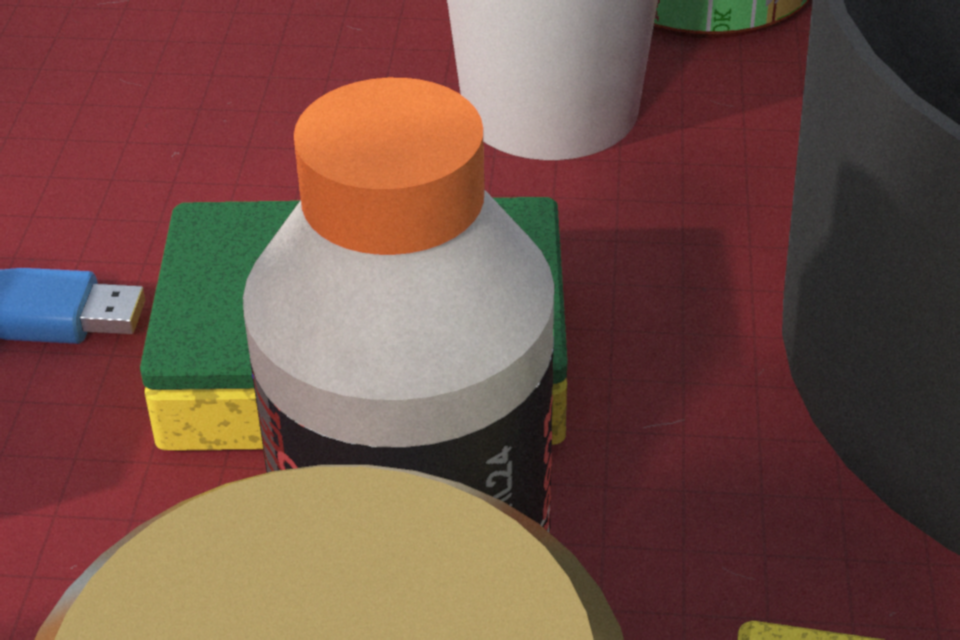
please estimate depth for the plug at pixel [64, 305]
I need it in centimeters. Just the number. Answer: 39.1
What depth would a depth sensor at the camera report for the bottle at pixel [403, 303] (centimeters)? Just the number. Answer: 27.1
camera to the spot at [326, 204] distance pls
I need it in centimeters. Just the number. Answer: 26.6
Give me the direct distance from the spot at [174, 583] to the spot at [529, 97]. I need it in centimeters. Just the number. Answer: 26.3
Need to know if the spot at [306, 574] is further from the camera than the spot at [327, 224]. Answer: no
